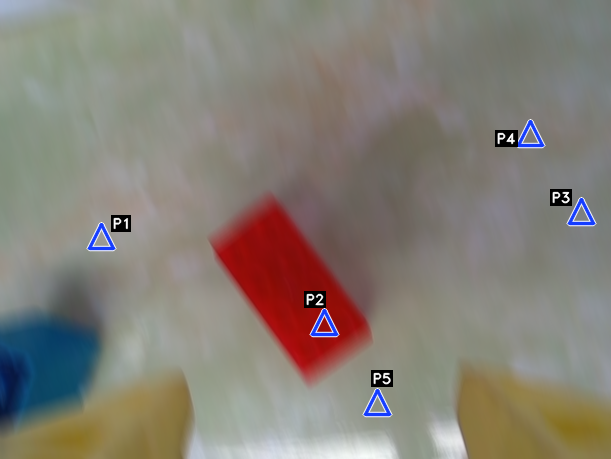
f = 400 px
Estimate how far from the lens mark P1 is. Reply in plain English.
Estimated at 0.184 m.
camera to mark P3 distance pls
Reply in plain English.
The depth is 0.161 m.
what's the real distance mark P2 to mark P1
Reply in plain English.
Approximately 0.110 m.
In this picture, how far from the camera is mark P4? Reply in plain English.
I'd say 0.165 m.
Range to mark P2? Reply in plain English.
Maybe 0.152 m.
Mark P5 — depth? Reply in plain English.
0.167 m.
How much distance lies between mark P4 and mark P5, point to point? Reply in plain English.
My estimate is 0.130 m.
